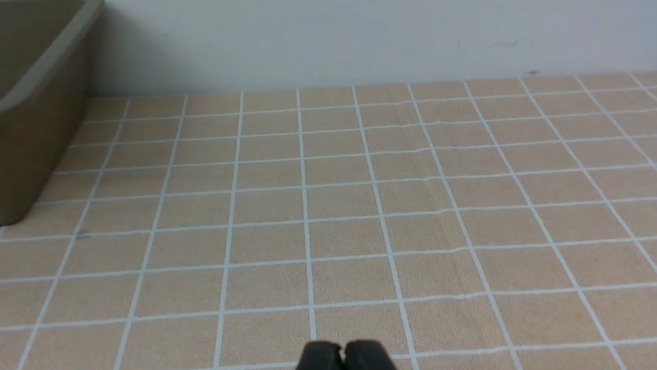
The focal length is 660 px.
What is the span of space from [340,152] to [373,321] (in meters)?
0.18

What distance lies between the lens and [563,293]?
0.35 m

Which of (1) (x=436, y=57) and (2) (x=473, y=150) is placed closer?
(2) (x=473, y=150)

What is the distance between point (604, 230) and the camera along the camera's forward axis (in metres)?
0.40

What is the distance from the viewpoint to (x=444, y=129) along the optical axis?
0.51 m

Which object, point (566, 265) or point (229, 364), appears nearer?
point (229, 364)

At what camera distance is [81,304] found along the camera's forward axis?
0.36 metres

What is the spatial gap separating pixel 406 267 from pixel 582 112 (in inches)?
9.43

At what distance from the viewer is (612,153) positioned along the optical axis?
47.1 cm

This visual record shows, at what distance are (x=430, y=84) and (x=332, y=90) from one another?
0.279ft

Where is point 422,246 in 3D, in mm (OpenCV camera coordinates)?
(56, 37, 390)

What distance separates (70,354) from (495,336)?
0.694 ft

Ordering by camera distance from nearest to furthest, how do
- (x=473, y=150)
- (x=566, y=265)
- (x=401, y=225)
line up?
(x=566, y=265)
(x=401, y=225)
(x=473, y=150)

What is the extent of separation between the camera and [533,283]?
359mm

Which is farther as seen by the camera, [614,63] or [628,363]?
[614,63]

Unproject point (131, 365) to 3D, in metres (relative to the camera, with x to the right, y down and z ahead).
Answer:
(-0.096, 0.088, 0.318)

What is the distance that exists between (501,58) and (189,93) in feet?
0.90

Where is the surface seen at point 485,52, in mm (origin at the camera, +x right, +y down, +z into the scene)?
(135, -114, 579)

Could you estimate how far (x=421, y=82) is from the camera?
58.6 centimetres

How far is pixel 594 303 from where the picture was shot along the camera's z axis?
0.34m

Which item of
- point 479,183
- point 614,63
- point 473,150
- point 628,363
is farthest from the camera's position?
point 614,63

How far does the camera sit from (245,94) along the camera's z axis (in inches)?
22.79

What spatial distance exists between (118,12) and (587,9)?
15.24 inches
